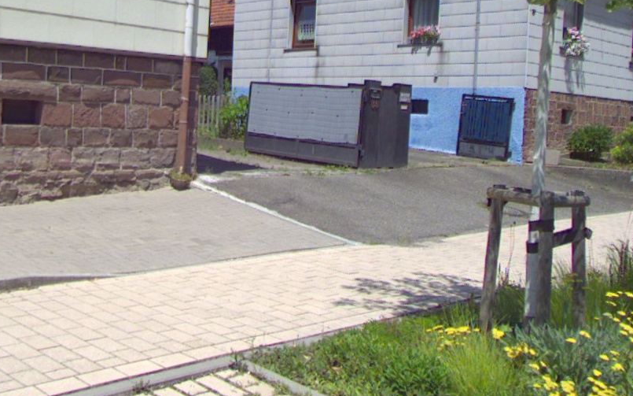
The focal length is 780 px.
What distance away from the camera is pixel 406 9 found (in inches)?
751

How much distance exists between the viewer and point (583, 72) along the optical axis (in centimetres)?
1926

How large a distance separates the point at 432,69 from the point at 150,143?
1046cm

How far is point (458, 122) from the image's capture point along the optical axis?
18450mm

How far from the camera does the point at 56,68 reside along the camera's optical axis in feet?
27.8

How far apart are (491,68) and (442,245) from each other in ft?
31.3

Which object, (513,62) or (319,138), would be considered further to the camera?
(513,62)

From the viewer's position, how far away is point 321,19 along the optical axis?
20716 millimetres

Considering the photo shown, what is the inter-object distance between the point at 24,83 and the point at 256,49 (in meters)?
14.5

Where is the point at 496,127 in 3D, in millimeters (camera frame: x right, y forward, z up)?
(3913, 18414, 1545)

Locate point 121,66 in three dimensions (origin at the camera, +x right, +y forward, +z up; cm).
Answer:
(-235, 919, 153)

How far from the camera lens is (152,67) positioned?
31.2ft

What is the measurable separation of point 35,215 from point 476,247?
484cm

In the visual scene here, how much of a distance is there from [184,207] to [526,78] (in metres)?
10.6

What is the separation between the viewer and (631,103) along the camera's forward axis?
2155 centimetres

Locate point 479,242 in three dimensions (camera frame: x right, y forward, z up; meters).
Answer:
(1.83, 9.62, -0.47)

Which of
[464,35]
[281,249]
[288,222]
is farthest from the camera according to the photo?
[464,35]

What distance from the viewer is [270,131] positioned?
1472 cm

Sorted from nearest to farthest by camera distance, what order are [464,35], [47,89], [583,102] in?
[47,89]
[464,35]
[583,102]

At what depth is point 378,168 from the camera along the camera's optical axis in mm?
13546

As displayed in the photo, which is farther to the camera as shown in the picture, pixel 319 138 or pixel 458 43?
pixel 458 43

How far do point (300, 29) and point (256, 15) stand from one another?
1497 mm
